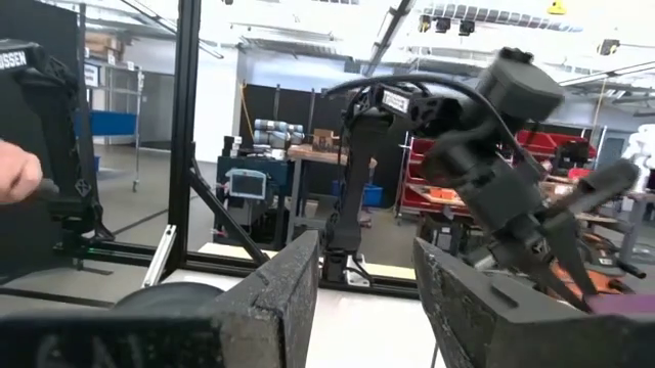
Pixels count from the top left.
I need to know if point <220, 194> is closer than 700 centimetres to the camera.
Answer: yes
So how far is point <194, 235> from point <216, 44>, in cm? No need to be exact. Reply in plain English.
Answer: The actual distance between point <194, 235> and point <216, 44> is close to 313 centimetres.
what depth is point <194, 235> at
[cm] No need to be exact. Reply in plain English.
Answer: The depth of point <194, 235> is 285 centimetres.
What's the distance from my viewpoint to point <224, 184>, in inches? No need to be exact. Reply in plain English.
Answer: In camera coordinates, point <224, 184> has a depth of 105 inches.
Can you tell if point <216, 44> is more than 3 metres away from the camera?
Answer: yes
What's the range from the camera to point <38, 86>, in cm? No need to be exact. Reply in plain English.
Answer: Point <38, 86> sits 52 centimetres from the camera.
